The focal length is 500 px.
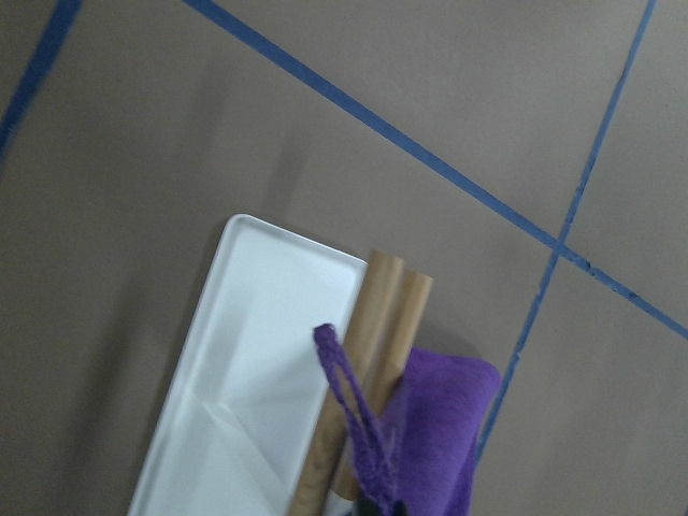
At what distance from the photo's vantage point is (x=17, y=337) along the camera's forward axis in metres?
0.27

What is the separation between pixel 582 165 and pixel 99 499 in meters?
0.46

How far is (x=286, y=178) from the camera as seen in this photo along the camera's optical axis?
32.7cm

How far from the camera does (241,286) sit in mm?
319

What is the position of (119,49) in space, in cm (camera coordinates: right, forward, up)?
(-12.3, 27.3, 11.6)

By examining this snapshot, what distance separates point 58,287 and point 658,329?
22.59 inches

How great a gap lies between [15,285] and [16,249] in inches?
0.75

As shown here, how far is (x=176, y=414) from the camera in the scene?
0.31 metres

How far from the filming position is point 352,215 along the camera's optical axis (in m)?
0.35

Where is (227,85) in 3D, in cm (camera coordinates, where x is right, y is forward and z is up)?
(-7.1, 30.2, 10.6)

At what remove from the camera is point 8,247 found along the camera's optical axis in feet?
0.86

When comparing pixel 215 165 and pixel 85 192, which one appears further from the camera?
pixel 215 165

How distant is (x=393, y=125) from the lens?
0.36 metres

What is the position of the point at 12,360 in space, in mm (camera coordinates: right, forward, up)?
(-180, 270, -54)

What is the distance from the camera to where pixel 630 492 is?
0.56 m

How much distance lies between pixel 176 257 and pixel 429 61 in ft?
0.74

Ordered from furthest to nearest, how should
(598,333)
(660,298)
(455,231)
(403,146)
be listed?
(660,298)
(598,333)
(455,231)
(403,146)

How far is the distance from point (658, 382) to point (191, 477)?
1.675 feet

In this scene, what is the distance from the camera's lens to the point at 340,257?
349mm

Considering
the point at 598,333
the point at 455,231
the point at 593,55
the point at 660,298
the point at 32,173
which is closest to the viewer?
the point at 32,173

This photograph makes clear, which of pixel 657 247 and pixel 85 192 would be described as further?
pixel 657 247

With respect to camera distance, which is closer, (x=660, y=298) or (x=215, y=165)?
(x=215, y=165)

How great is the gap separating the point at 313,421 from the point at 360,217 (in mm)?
150
